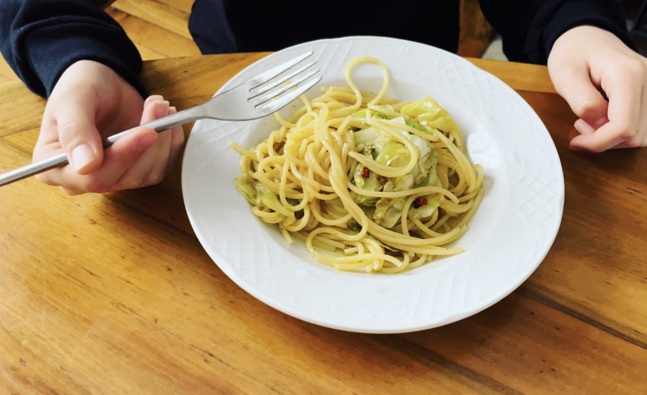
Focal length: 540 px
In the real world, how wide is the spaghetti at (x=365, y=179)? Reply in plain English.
The real width of the spaghetti at (x=365, y=179) is roughly 17.3 cm.

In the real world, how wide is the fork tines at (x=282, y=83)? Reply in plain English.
The real width of the fork tines at (x=282, y=83) is roughly 2.7 cm.

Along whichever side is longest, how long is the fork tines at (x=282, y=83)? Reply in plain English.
The true length of the fork tines at (x=282, y=83), not its pixel size, is 5.5 cm.

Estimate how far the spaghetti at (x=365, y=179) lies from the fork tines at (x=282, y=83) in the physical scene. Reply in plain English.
Going straight from the fork tines at (x=282, y=83) to the spaghetti at (x=365, y=179) covers 10.1 cm.

